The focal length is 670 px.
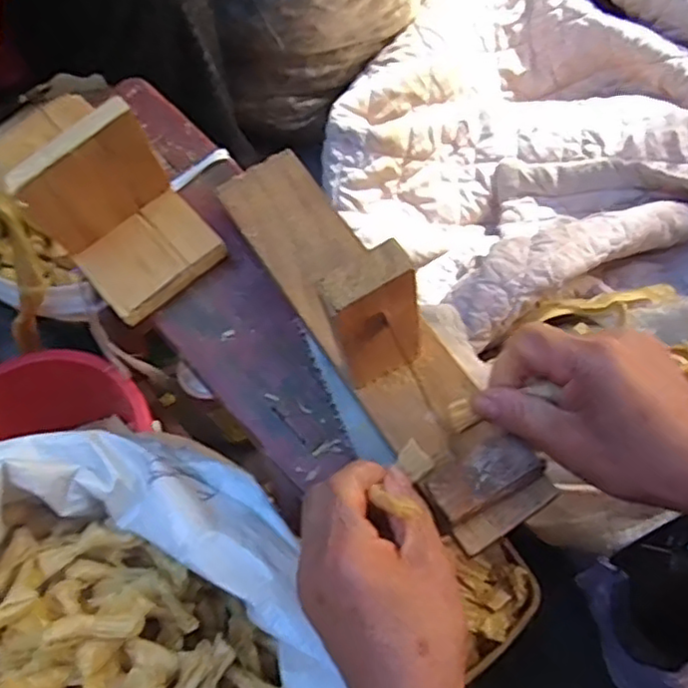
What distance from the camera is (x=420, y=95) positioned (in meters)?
0.875

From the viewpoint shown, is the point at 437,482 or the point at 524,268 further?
the point at 524,268

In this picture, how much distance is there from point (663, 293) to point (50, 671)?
0.712 meters

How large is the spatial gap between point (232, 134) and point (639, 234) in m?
0.474

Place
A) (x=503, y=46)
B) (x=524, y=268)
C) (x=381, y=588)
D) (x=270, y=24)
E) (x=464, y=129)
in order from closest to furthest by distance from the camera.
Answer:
1. (x=381, y=588)
2. (x=524, y=268)
3. (x=270, y=24)
4. (x=464, y=129)
5. (x=503, y=46)

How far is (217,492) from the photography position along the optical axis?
44.2cm

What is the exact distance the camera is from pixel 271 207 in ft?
1.415

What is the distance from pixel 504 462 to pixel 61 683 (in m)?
0.265

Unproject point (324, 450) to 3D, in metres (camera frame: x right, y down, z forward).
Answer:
(-0.011, 0.062, 0.386)

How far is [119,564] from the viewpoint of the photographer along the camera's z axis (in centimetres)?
43.3

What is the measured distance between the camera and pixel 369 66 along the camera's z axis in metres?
0.907

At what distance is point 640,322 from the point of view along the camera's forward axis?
72.4cm

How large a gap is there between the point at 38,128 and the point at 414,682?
1.479 feet

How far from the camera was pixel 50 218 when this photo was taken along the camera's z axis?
404mm

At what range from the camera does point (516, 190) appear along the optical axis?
0.870 metres

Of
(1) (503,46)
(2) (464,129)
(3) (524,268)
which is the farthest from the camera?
(1) (503,46)

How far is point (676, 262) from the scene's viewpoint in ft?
2.735

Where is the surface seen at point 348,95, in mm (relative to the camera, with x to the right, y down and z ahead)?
(6, -319, 853)

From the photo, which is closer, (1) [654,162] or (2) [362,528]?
(2) [362,528]

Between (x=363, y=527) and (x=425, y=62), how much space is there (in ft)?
2.438

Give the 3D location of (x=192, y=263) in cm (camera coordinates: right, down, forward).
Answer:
(-9.7, -5.2, 42.8)

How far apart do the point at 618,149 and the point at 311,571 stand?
2.494 ft

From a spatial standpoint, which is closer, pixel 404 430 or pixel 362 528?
pixel 362 528
